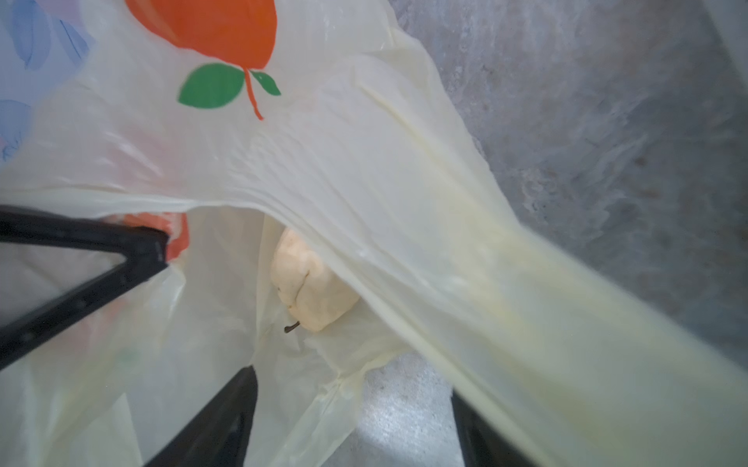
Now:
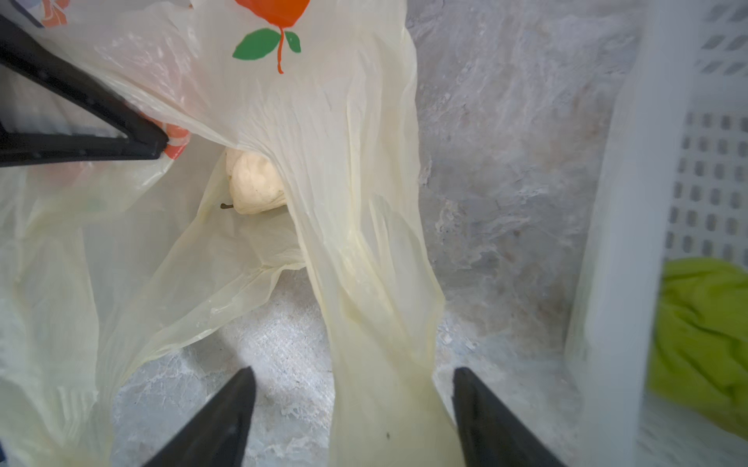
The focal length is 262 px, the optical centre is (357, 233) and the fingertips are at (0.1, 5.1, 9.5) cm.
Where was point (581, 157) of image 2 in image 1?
[670, 32]
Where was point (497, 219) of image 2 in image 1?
[601, 159]
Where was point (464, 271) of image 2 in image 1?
[596, 240]
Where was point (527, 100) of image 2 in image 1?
[556, 18]
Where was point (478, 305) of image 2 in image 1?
[645, 274]
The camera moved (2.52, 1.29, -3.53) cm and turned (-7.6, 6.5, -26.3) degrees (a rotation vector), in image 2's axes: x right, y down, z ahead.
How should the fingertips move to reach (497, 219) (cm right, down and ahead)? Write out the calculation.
Same point in image 1: (601, 159)
Lens distortion: small
With the camera's turn undone = (601, 159) rotated by (7.6, -6.5, 26.3) degrees = (569, 233)
Shift in x = 569 - 497 = 72 px
Pixels from centre = 569 - 357 = 212 px
Depth = (focal length * move right - pixels from centre * move ahead) / shift = (262 * 2.52 - 212 * (-3.53)) / 72 = (660.24 - (-748.36)) / 72 = 1408.6 / 72 = 19.6 cm
Right of the camera = (x - centre x) * depth / focal length = (497 - 357) * 19.6 / 262 = 10.5 cm
Down from the camera = (y - centre y) * depth / focal length = (219 - 233) * 19.6 / 262 = -1.0 cm
Offset = (right, down, depth) - fingertips = (10.5, -1.0, 19.6) - (0.1, 5.1, 9.5) = (10.4, -6.1, 10.1) cm
Between the fingers? no
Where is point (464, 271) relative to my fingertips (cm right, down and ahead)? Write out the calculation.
Same point in image 1: (596, 240)
Lens distortion: small
With the camera's turn undone = (596, 240) rotated by (7.6, -6.5, 26.3) degrees = (527, 296)
Shift in x = 527 - 464 = 63 px
Pixels from centre = 527 - 357 = 170 px
Depth = (focal length * move right - pixels from centre * move ahead) / shift = (262 * 2.52 - 170 * (-3.53)) / 63 = (660.24 - (-600.1)) / 63 = 1260.34 / 63 = 20.0 cm
Right of the camera ~ 8.2 cm
Down from the camera ~ 2.7 cm
Offset = (right, down, depth) - fingertips = (8.2, 2.7, 20.0) - (0.1, 5.1, 9.5) = (8.1, -2.4, 10.5) cm
Between the fingers? no
